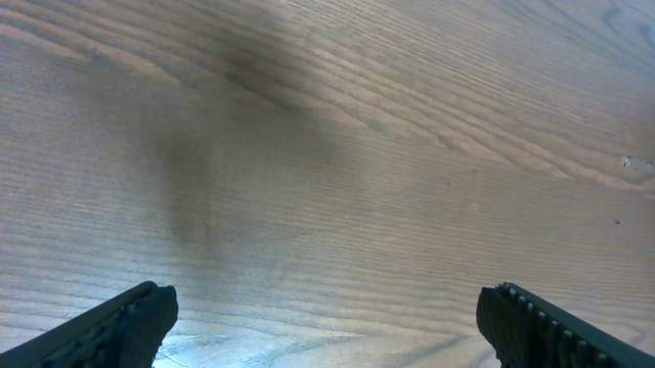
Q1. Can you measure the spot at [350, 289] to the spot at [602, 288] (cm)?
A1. 34 cm

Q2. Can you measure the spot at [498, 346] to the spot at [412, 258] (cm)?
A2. 22 cm

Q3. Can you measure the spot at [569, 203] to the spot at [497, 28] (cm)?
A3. 23 cm

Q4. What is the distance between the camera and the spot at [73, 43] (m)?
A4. 0.23 m

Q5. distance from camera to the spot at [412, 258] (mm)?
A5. 306 mm

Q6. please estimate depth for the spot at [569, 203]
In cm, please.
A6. 40 cm

